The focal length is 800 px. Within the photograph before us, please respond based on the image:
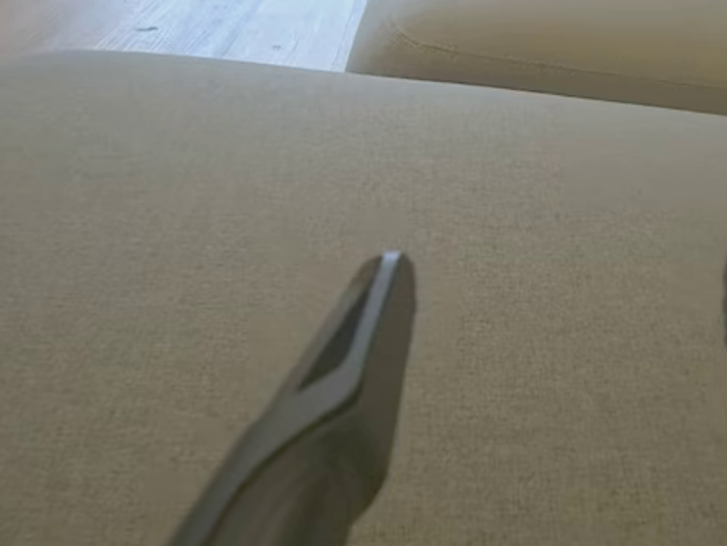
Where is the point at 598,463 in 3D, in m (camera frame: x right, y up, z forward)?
(0.077, -0.063, 0.261)

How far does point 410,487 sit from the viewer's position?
0.256 meters

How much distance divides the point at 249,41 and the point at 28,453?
4.504 ft

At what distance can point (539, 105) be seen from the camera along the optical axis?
0.496 meters

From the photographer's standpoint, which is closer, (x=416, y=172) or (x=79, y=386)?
(x=79, y=386)

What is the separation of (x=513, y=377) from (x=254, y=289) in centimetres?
10.5

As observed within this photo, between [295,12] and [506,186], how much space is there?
1.411 metres

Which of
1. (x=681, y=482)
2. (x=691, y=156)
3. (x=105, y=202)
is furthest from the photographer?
(x=691, y=156)

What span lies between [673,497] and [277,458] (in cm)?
20.9

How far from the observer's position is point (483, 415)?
0.276 metres

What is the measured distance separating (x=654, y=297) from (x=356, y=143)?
18.2cm

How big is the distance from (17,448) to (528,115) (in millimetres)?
320

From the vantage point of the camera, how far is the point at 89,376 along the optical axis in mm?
292

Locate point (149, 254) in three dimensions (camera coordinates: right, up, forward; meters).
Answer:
(-0.081, 0.008, 0.344)

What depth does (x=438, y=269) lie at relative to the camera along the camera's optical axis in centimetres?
33.7

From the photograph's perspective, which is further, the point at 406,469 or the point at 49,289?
the point at 49,289

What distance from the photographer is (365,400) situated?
0.086m

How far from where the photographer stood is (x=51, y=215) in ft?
1.201

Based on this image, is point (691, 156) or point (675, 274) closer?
point (675, 274)

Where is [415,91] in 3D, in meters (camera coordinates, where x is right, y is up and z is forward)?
(0.032, 0.116, 0.510)

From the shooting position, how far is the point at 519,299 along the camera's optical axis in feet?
1.057

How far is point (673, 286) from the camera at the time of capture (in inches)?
13.02

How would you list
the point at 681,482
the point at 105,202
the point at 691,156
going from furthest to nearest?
the point at 691,156 > the point at 105,202 > the point at 681,482
